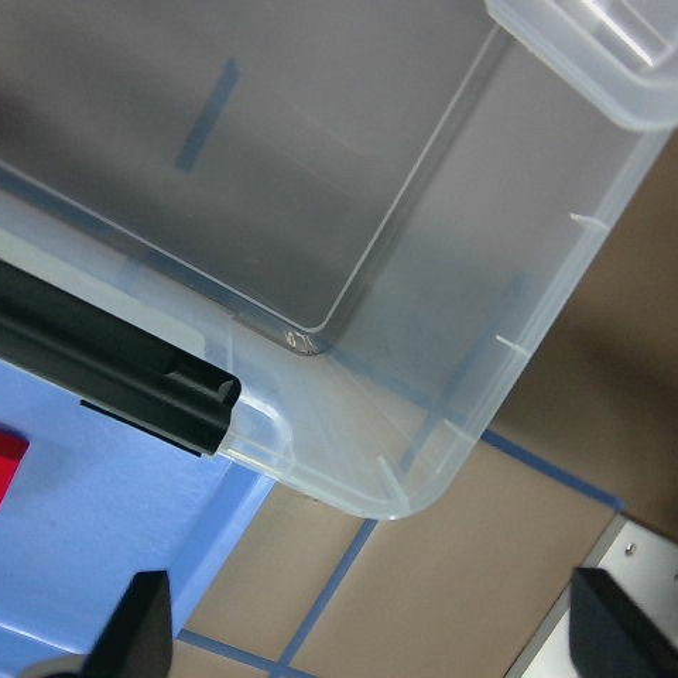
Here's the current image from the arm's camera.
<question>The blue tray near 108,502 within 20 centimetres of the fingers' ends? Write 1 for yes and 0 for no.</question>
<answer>0</answer>
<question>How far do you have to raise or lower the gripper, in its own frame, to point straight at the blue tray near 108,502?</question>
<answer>down 8.1 centimetres</answer>
